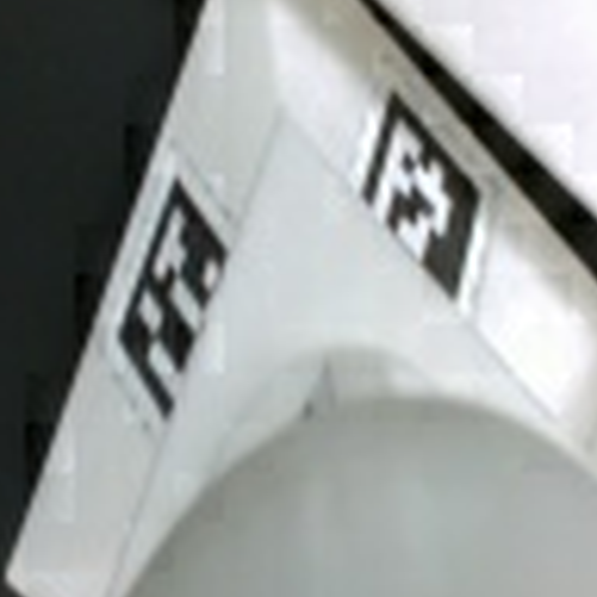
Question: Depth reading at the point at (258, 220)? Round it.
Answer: 0.13 meters

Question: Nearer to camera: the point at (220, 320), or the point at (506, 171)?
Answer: The point at (220, 320)

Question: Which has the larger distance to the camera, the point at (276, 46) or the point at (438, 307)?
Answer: The point at (276, 46)

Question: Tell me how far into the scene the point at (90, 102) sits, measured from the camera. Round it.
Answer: 0.19 meters

